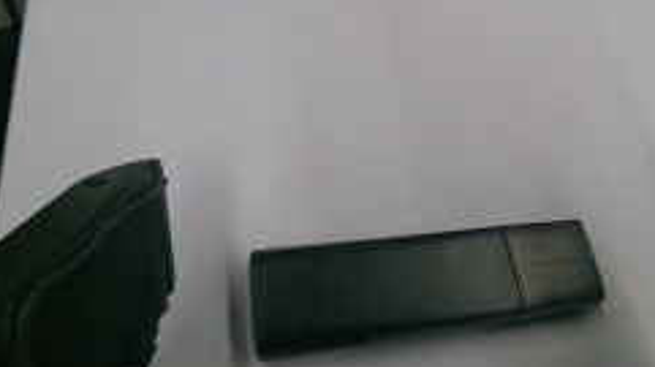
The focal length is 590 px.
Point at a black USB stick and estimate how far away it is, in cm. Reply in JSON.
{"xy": [343, 294], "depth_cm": 10.1}
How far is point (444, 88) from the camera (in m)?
0.133
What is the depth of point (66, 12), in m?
0.133
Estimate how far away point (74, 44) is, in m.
0.129
